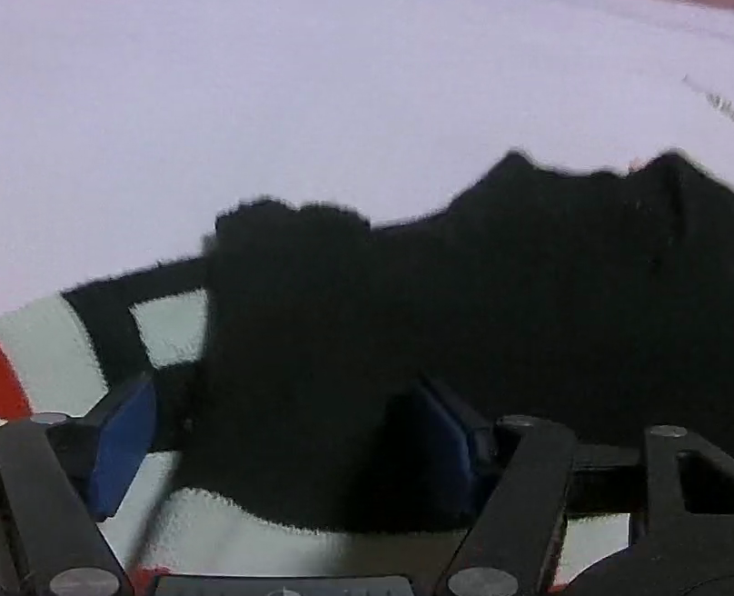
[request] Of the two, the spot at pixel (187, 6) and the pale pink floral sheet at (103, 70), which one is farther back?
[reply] The spot at pixel (187, 6) is deeper.
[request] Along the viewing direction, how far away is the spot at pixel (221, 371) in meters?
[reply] About 0.155 m.
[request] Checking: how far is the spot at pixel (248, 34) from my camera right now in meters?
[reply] Approximately 0.263 m.
